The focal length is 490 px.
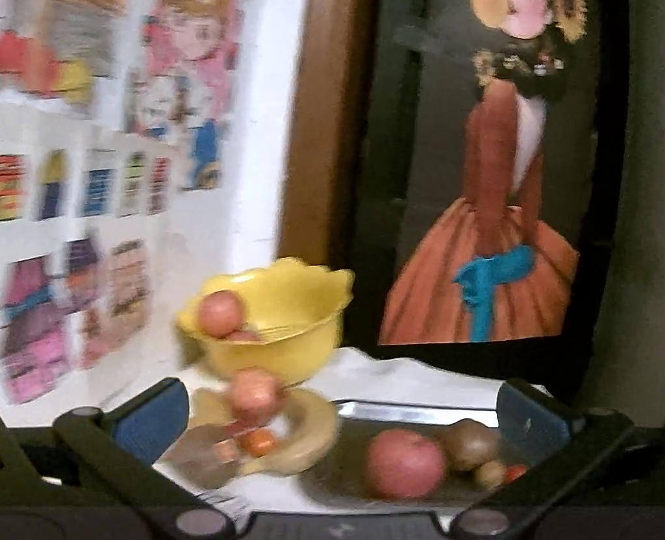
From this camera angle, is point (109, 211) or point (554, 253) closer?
point (109, 211)

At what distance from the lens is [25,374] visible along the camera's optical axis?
31.5cm

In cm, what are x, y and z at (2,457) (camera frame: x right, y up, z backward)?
(-6.0, -3.4, -6.7)

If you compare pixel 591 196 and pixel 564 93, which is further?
pixel 591 196

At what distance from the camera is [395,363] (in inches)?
28.40

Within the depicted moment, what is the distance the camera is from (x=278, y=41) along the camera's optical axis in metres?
0.704

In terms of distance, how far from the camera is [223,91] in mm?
617

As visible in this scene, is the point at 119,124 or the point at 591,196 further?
the point at 591,196

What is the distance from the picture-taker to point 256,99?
2.374ft

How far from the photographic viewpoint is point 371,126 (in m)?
0.932

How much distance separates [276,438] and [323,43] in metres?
0.572

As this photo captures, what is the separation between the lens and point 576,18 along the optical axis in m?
1.077

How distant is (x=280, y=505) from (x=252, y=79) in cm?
60.4

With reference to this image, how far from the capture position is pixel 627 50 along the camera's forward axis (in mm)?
1401

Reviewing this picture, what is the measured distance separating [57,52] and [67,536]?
14.35 inches

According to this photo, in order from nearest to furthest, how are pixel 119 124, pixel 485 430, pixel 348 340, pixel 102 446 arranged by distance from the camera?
pixel 102 446 → pixel 119 124 → pixel 485 430 → pixel 348 340

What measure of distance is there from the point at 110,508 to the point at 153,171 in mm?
470

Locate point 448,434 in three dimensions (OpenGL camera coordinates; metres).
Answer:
(0.113, -0.162, -0.445)

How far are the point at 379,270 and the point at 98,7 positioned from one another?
0.776m

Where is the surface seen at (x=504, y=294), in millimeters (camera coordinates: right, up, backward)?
(428, -61, -1151)

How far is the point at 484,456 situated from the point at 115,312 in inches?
15.14

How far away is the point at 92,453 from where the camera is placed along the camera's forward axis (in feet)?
0.255

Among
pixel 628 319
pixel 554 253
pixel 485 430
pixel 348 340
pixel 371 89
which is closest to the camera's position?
pixel 485 430
